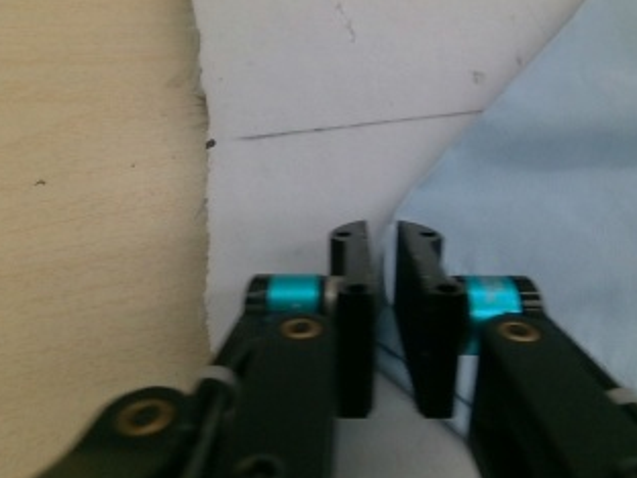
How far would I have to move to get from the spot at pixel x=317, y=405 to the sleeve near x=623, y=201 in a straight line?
Approximately 11.5 centimetres.
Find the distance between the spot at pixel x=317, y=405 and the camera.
Its depth is about 5.4 centimetres.
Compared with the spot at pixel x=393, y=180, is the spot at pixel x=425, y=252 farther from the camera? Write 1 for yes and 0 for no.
0
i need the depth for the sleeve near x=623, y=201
About 12.2 centimetres from the camera.
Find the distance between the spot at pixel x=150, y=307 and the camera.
12.7 centimetres or so.
